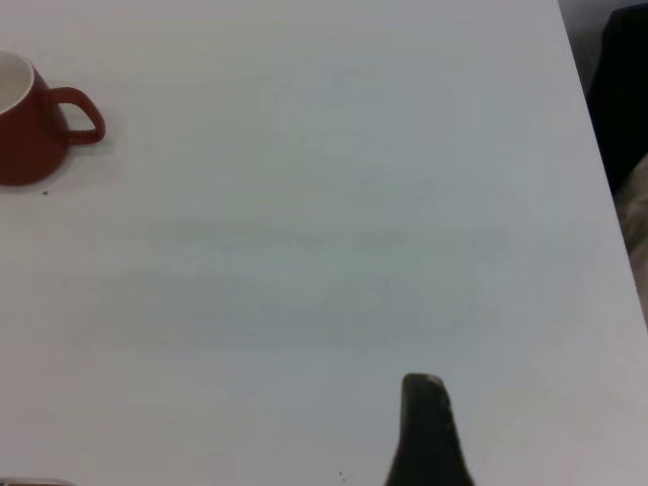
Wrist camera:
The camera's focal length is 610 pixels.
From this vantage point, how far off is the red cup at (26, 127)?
Approximately 48.6 cm.

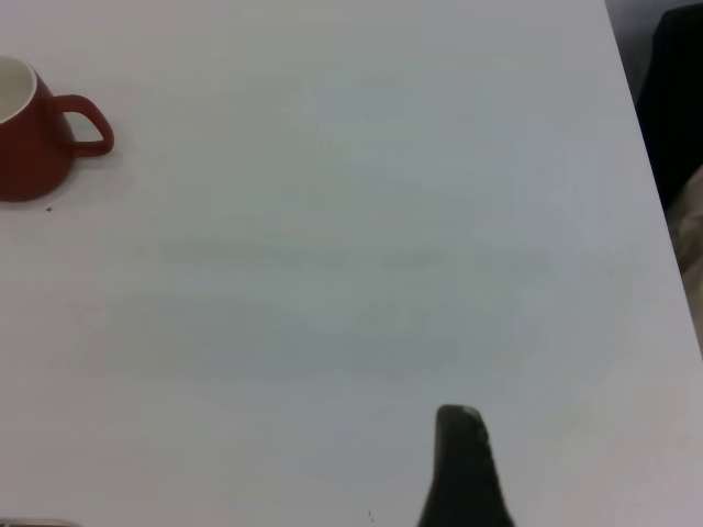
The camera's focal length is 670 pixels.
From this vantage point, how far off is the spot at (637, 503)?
Approximately 44.8 cm.

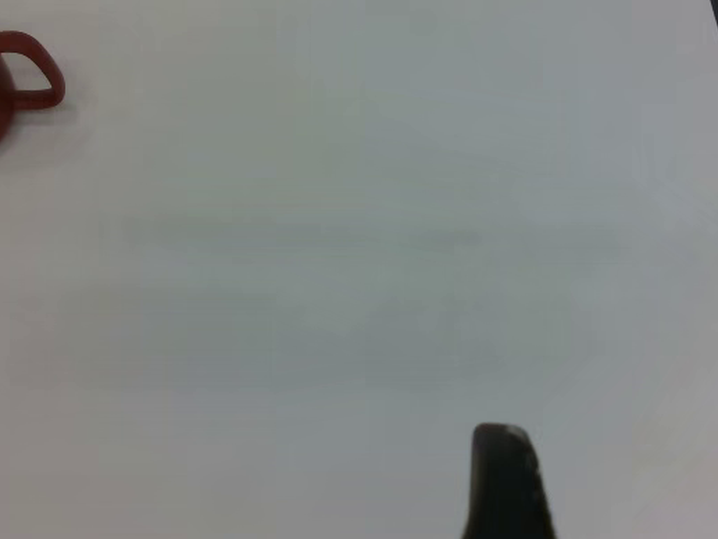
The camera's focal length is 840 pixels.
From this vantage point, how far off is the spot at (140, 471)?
Approximately 46.1 cm.

